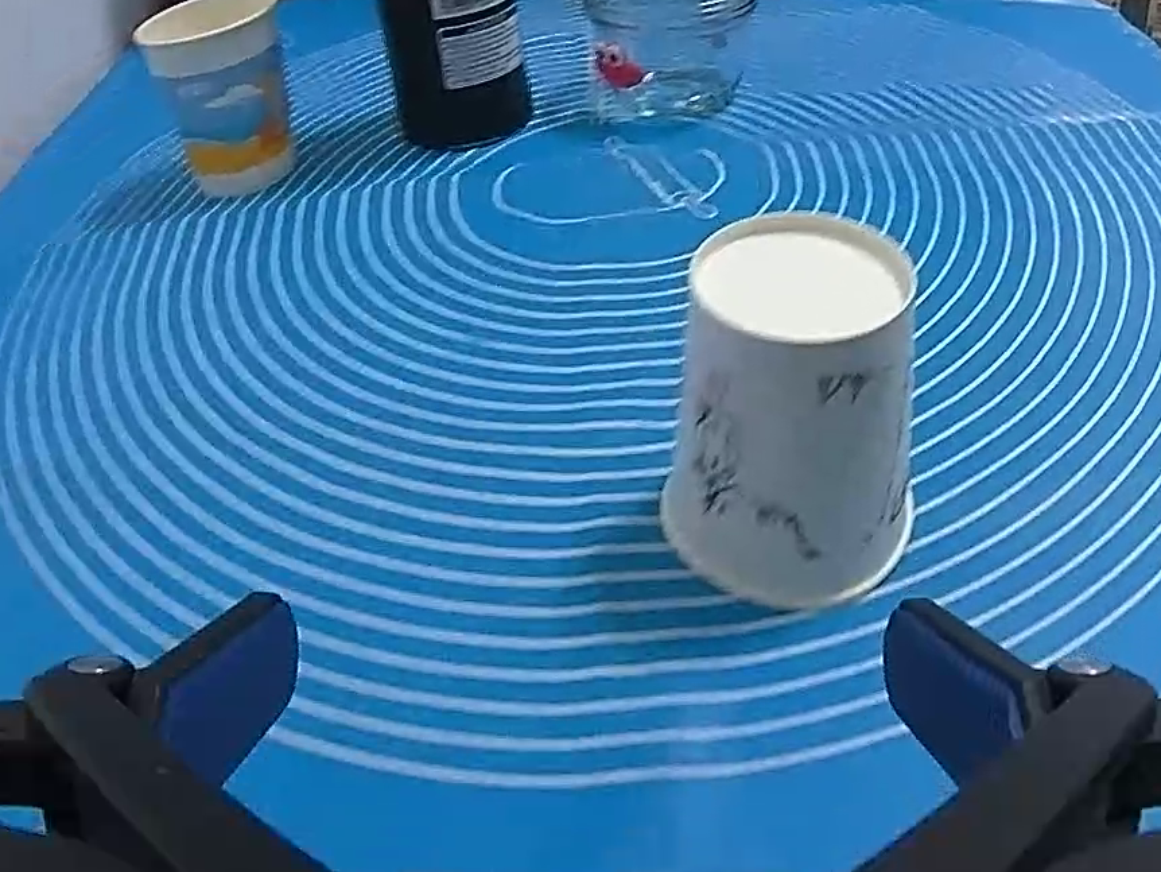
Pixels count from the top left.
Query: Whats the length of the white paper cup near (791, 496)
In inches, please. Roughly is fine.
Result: It measures roughly 4 in.
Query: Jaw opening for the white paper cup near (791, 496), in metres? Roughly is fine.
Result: I'd estimate 0.05 m.
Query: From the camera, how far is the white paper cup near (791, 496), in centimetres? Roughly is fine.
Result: It's 23 cm away.
